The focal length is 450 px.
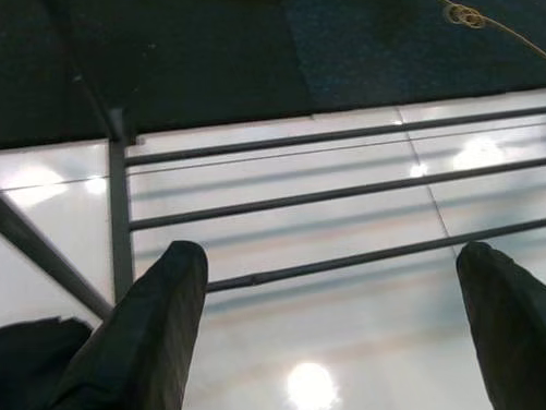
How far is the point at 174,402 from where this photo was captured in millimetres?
80

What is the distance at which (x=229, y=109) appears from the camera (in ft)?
2.819

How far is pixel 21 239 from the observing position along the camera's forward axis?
0.279 m

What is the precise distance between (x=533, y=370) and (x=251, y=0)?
1017 mm

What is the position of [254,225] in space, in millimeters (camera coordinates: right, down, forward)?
(-33, 35, 763)

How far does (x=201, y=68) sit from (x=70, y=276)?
0.636 metres

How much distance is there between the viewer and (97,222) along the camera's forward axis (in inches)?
29.37

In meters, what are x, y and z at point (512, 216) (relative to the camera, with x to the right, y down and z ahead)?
(0.454, 0.022, 0.807)

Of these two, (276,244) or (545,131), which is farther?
(545,131)

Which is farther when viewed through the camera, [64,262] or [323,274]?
[323,274]

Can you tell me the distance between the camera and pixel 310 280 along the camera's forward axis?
0.727 meters

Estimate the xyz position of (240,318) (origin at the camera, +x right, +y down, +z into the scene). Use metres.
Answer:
(-0.052, 0.179, 0.693)

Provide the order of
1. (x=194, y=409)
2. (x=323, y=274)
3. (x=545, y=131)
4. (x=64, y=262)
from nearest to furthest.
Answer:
(x=64, y=262), (x=194, y=409), (x=323, y=274), (x=545, y=131)

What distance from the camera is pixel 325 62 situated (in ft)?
3.017

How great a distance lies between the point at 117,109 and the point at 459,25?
766 millimetres

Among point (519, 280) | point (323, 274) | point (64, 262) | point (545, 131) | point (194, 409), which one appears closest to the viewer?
point (519, 280)

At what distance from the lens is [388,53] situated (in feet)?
3.072

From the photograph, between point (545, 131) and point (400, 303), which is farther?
point (545, 131)

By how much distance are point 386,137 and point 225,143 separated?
319 mm

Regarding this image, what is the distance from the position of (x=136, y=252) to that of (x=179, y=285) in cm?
67.6

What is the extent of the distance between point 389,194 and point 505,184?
9.47 inches

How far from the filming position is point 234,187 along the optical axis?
2.616ft

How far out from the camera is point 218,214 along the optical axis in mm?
640
